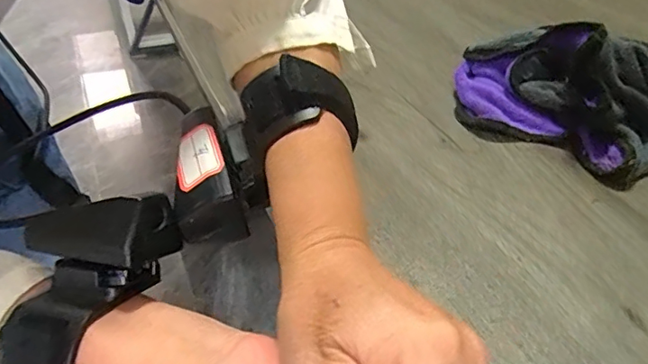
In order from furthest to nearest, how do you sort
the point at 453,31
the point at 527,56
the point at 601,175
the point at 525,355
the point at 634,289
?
the point at 453,31
the point at 527,56
the point at 601,175
the point at 634,289
the point at 525,355

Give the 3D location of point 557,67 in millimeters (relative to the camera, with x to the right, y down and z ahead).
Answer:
(157, -77, 343)

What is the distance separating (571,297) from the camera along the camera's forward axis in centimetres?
23.9

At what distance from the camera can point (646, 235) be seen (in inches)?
10.68

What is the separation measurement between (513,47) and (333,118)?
0.203 metres

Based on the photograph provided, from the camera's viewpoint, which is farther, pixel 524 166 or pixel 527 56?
pixel 527 56

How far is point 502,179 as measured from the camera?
0.310 meters

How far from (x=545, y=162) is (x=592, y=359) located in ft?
0.472

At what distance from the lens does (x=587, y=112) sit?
329 mm

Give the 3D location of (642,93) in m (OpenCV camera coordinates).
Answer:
(0.200, -0.056, 0.319)

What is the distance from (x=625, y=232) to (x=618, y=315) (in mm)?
61

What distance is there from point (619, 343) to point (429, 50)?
1.031 feet

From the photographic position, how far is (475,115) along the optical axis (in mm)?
355

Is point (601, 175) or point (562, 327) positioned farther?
point (601, 175)

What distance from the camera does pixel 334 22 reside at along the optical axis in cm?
26.4

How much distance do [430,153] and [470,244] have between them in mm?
81

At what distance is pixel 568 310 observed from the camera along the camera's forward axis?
0.234 m

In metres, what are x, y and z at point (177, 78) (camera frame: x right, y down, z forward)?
(-0.632, -0.447, 2.295)

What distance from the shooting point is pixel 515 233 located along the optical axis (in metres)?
0.273

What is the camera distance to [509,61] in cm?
36.8

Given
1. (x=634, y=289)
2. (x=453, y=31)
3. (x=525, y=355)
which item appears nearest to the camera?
(x=525, y=355)

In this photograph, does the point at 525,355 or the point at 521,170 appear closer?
the point at 525,355
